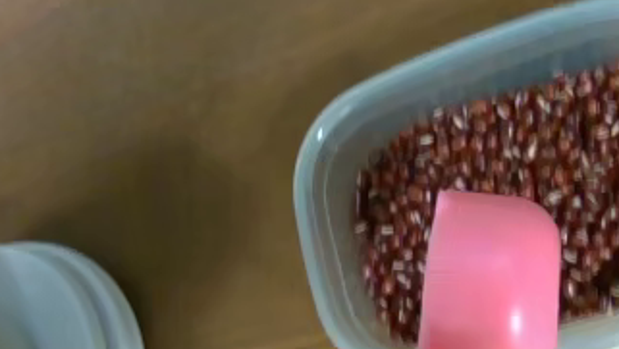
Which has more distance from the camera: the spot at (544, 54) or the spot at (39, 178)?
That would be the spot at (39, 178).

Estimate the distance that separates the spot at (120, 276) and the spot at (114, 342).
approx 5.0 centimetres

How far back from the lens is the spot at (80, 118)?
It's 40.5 centimetres away.

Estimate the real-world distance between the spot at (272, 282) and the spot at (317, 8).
About 14.8 centimetres apart.

